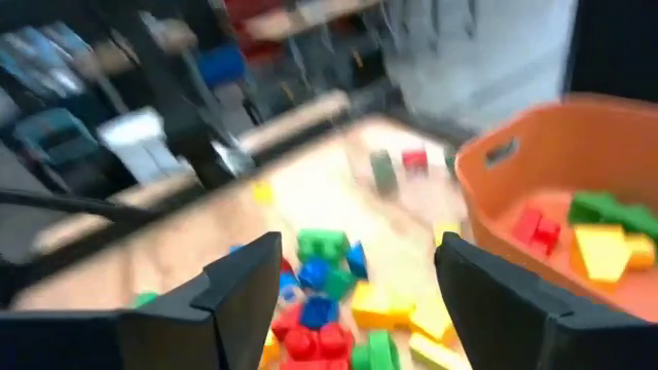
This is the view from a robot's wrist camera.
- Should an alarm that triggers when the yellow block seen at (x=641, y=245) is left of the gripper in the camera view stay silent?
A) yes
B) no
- A
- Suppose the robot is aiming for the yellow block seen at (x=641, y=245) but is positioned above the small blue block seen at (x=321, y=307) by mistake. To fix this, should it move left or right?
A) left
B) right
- B
